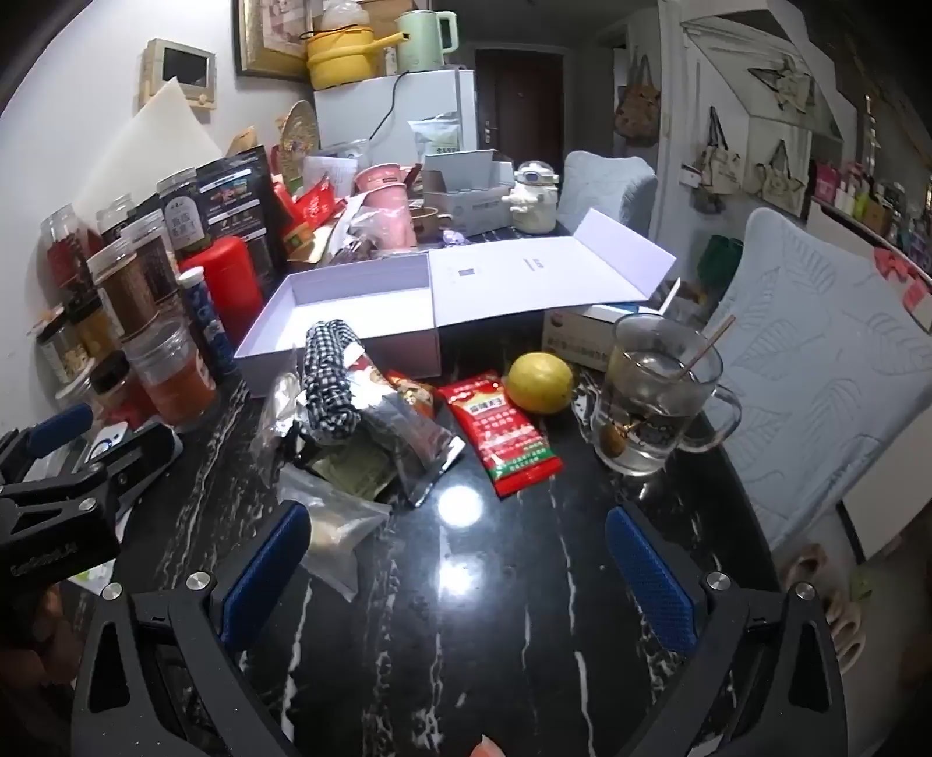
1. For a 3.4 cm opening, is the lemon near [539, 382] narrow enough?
Nope
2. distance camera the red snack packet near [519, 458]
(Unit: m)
0.280 m
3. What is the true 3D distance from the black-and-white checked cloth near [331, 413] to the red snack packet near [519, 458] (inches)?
5.8 in
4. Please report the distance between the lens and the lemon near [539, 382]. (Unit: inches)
11.6 in
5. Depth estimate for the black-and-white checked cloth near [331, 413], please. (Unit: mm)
220 mm
